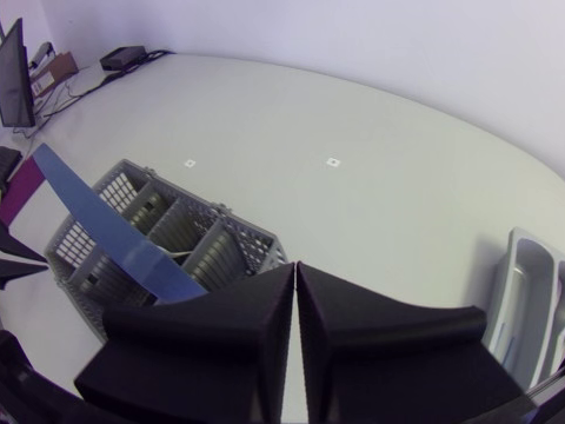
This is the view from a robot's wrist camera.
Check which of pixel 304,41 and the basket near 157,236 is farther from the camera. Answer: pixel 304,41
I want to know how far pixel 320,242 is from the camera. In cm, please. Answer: 32.5 cm
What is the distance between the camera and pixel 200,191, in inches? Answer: 15.3 in
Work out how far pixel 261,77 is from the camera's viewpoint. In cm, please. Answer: 58.4 cm
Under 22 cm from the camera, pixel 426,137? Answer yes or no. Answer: no
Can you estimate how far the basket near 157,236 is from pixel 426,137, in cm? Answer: 45.0 cm
